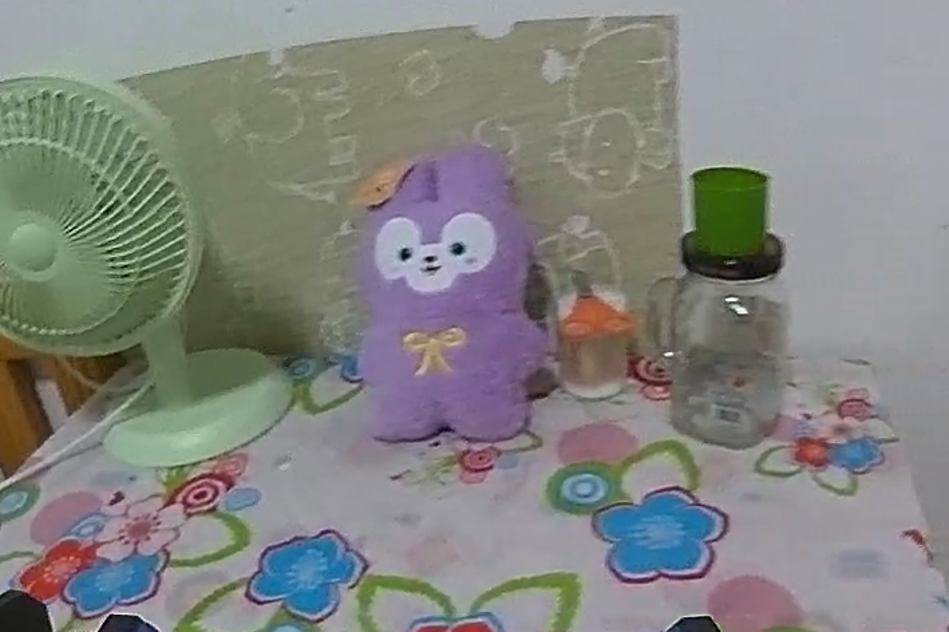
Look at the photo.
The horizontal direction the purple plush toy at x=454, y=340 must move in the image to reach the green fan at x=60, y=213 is left.
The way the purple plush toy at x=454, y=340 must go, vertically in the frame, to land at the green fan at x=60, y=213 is up.
